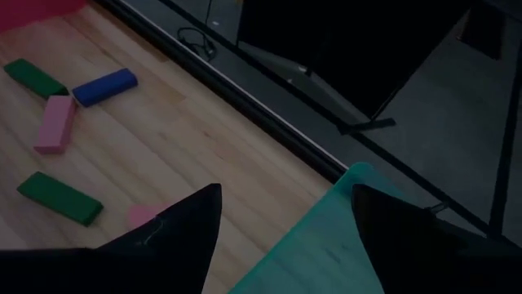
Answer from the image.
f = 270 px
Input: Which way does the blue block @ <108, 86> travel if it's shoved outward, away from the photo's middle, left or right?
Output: Left.
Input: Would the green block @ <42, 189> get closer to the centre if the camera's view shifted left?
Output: Yes.
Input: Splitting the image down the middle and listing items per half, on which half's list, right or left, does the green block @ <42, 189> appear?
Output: Left.
